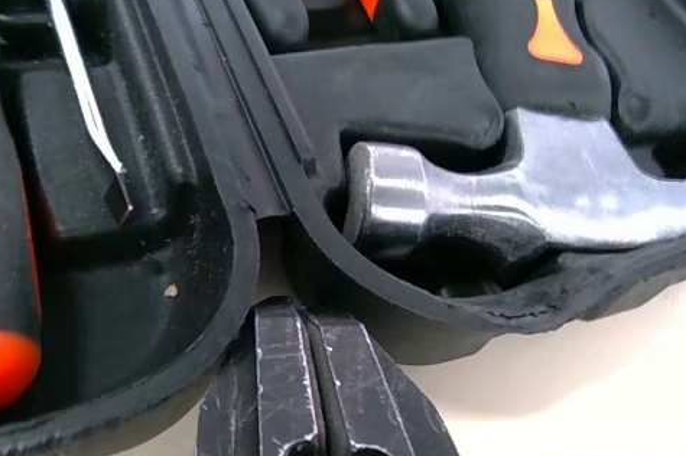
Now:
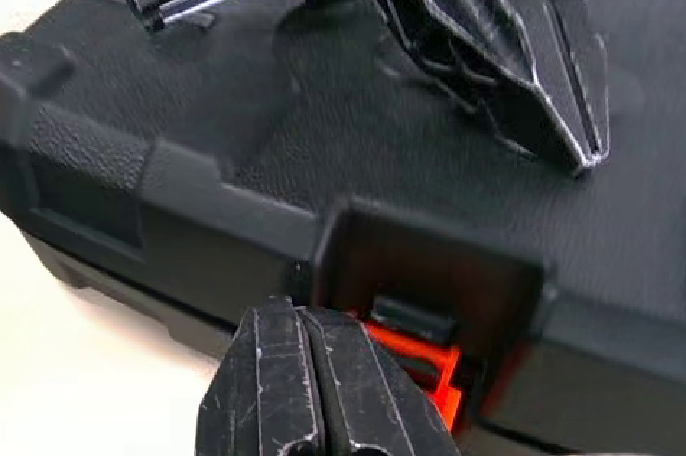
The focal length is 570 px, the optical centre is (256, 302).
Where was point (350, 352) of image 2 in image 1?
on the gripper
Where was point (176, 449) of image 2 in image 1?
out of view
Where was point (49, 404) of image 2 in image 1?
out of view
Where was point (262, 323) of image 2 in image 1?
on the gripper
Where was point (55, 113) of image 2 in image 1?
out of view
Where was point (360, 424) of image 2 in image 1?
on the gripper
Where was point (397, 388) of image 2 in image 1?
on the gripper
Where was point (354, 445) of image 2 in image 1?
on the gripper
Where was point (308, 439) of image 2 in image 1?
on the gripper
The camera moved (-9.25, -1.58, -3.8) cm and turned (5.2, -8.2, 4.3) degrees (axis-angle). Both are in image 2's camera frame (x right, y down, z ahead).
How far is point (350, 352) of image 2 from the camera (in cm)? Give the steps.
In image 1: it moves with the camera, so can't triangulate
Depth: about 8.1 cm
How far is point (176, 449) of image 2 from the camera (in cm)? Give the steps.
In image 1: out of view, so can't triangulate
Depth: about 15.1 cm
